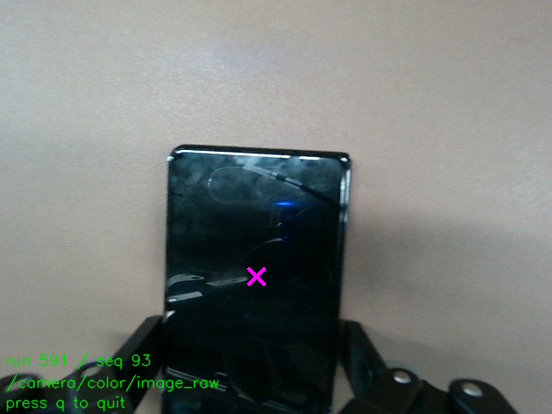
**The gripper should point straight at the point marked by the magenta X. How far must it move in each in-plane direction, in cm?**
0.2 cm to the right and 3.6 cm up.

